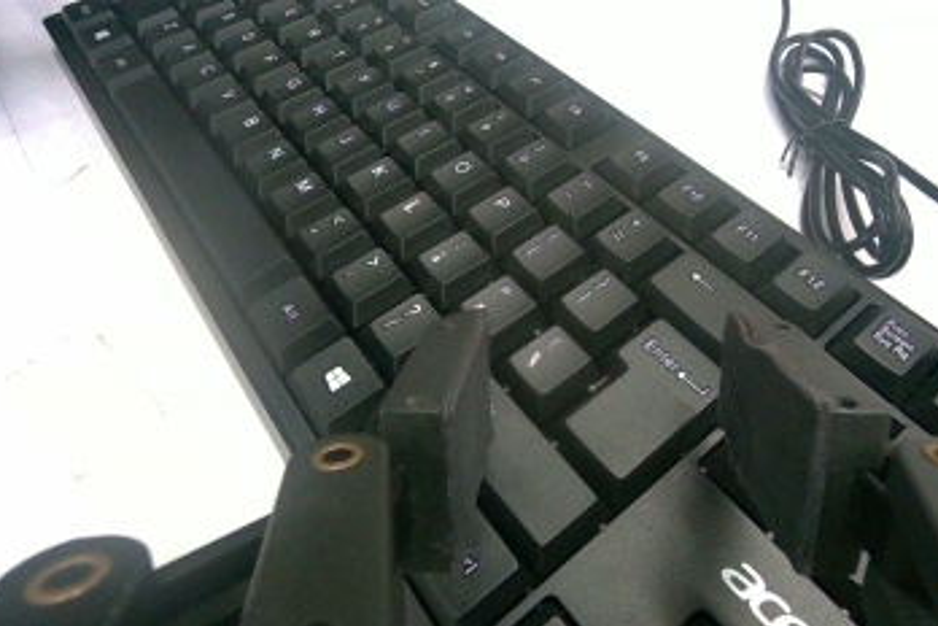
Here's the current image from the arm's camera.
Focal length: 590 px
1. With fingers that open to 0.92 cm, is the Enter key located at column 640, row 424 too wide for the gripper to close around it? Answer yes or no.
yes
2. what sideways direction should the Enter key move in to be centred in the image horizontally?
left
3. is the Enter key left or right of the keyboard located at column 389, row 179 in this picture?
right
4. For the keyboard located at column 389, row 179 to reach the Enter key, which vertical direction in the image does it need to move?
down
